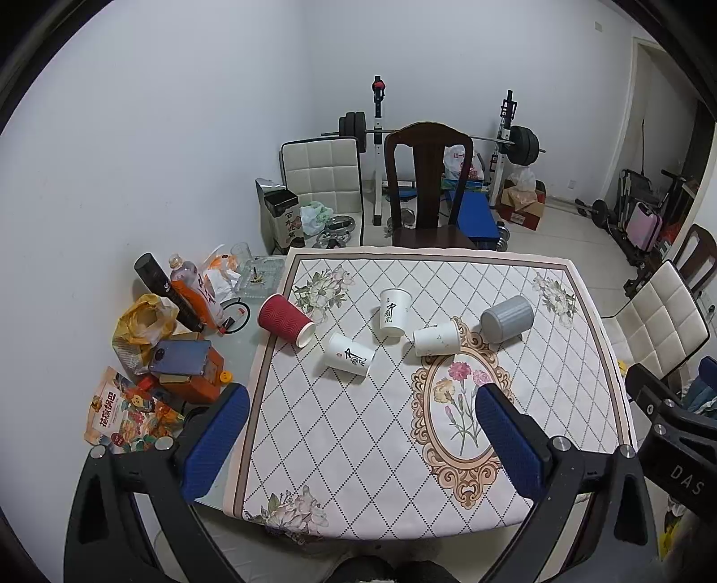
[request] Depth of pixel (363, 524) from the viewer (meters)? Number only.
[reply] 0.35
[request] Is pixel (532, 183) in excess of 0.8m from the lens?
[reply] Yes.
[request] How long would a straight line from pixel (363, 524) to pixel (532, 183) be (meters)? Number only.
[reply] 2.33
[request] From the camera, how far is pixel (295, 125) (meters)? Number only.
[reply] 1.39
